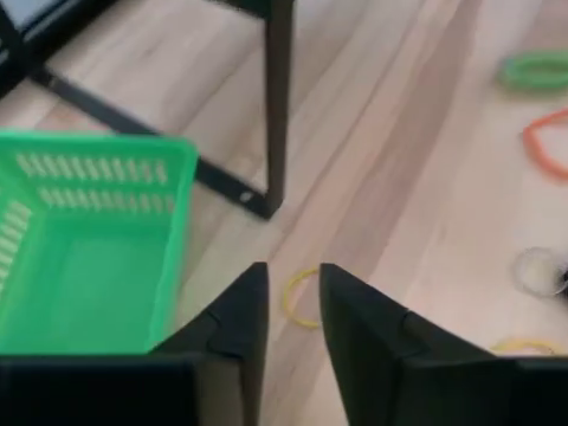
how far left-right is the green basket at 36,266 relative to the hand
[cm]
Seen from the wrist camera, the green basket at 36,266 is offset from the fingertips by 13.4 centimetres to the left.
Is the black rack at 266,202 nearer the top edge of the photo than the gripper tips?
Yes.
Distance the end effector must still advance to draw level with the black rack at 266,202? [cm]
The approach-axis offset between the TCP and the black rack at 266,202 is 10.1 centimetres.
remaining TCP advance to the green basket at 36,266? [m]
Looking down the gripper's axis, the fingertips are behind the green basket at 36,266 by 0.090 metres.
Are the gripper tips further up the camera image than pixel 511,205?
No.
